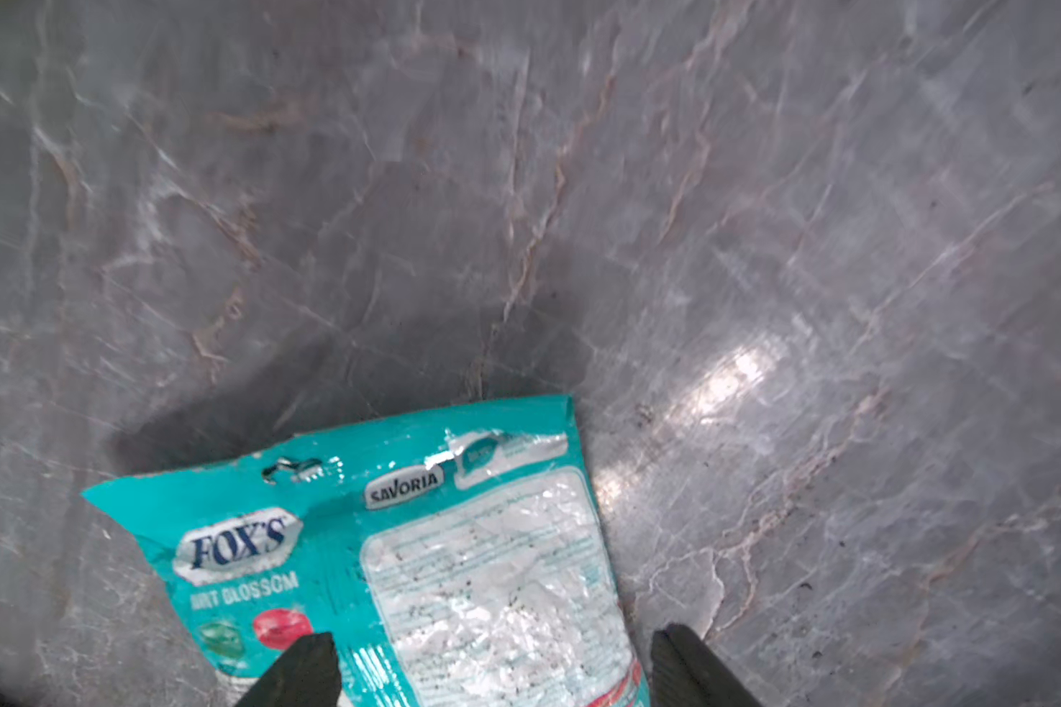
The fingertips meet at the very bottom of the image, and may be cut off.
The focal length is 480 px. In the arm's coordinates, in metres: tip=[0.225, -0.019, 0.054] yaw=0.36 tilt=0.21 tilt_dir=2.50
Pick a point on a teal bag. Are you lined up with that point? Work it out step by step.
Teal bag: at (469, 574)
Spot straight below the gripper: (508, 578)
Gap right in the picture ≈ -0.010 m
Gap up in the picture ≈ 0.002 m
Picture right, in the arm's axes = (cos(yaw), sin(yaw)) = (cos(0.36), sin(0.36)) = (0.936, 0.352)
Picture up, in the arm's axes = (-sin(yaw), cos(yaw)) = (-0.352, 0.936)
Move = gap right · picture right + gap up · picture up = -0.010 · (0.936, 0.352) + 0.002 · (-0.352, 0.936) = (-0.010, -0.002) m
New position = tip + move = (0.225, -0.019) + (-0.010, -0.002) = (0.215, -0.021) m
Length of the move = √((-0.010)² + (-0.002)²) = 0.010 m
Lined up (within 0.02 m)? 0.010 < 0.02, so yes
